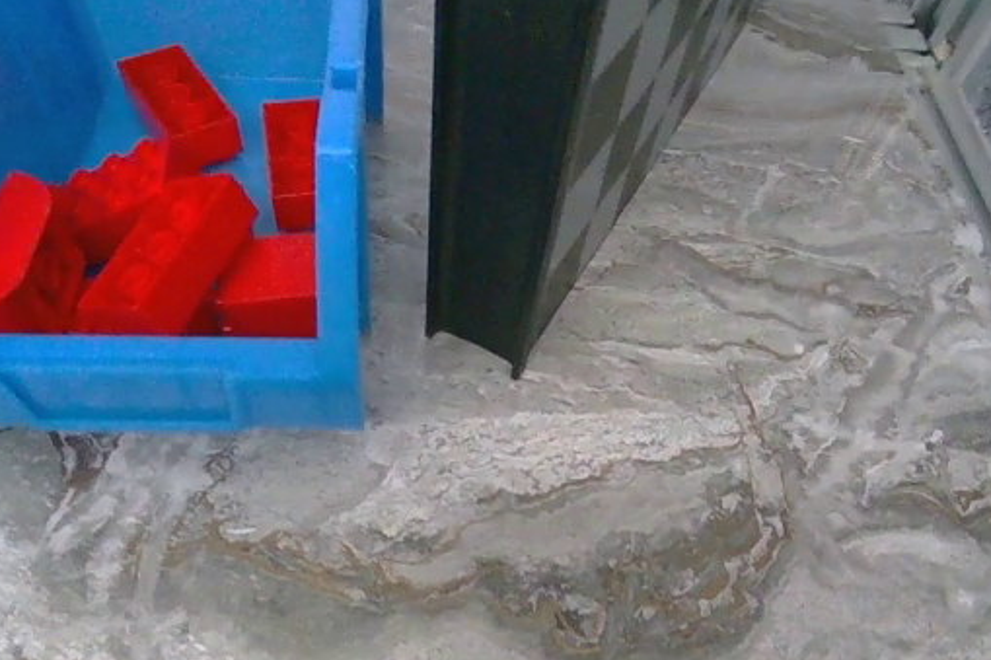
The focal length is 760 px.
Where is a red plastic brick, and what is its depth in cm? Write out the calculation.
Location: (166, 80)
Opposite edges: (154, 123), (213, 86)
Apparent size = √((213 − 154)² + (123 − 86)²) = 70 px
Actual size ≈ 3.3 cm
Depth = focal length × actual size ÷ apparent size = 760 × 3.3 ÷ 70 = 35.8 cm
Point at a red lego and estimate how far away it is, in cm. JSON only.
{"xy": [148, 293], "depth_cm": 25.2}
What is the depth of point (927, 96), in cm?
44.8
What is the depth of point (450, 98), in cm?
21.7
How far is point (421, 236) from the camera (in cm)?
34.2
